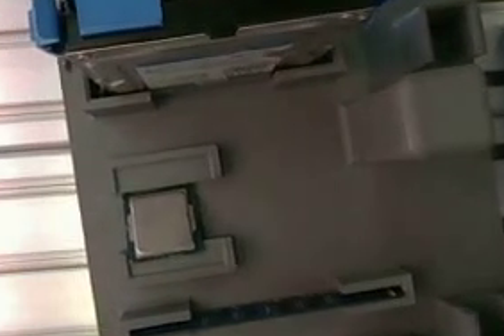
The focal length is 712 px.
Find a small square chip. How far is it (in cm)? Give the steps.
Location: (161, 225)
Edges: (127, 229), (194, 219)
Apparent size = √((194 − 127)² + (229 − 219)²) = 68 px
True size ≈ 3.4 cm
Depth = focal length × true size ÷ apparent size = 712 × 3.4 ÷ 68 = 35.6 cm
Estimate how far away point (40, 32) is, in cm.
21.3
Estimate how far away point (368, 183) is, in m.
0.371
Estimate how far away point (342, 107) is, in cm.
37.2
